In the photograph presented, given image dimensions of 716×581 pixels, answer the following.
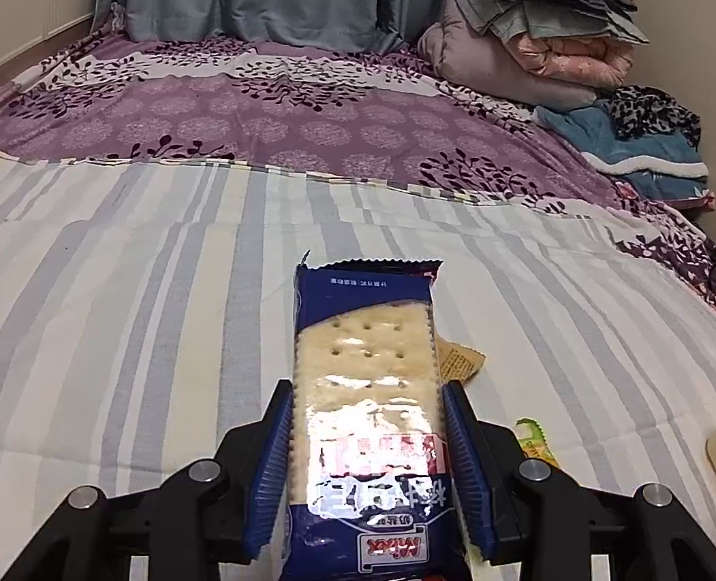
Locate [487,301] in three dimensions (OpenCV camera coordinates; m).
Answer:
(0.119, 0.010, 0.374)

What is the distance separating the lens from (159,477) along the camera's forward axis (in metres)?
0.197

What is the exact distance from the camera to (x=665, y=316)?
41.9 centimetres

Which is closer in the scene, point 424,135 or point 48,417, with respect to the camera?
point 48,417

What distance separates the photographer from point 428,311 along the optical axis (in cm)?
13.6

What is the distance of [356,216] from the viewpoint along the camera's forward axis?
20.40 inches

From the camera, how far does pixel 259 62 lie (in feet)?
3.280

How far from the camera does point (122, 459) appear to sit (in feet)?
0.650

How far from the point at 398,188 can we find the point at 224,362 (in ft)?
1.480

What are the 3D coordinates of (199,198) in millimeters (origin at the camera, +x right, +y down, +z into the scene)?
(-206, -120, 511)

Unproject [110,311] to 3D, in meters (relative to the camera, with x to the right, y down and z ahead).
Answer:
(-0.190, 0.017, 0.283)

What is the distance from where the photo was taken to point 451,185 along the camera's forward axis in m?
0.706

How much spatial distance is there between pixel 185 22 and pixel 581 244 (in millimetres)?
1268

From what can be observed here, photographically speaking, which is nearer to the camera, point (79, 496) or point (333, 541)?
point (79, 496)

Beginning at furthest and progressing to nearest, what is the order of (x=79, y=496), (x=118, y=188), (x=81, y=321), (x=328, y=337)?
(x=118, y=188), (x=81, y=321), (x=328, y=337), (x=79, y=496)

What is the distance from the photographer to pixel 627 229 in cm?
76.8

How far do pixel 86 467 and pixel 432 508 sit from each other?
0.202 metres

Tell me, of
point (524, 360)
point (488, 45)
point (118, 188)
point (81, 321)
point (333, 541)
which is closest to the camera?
point (333, 541)

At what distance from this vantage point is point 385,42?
4.058 ft

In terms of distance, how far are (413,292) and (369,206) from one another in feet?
1.468

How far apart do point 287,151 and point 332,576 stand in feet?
2.193

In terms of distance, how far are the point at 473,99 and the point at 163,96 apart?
2.769 ft

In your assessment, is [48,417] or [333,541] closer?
[333,541]
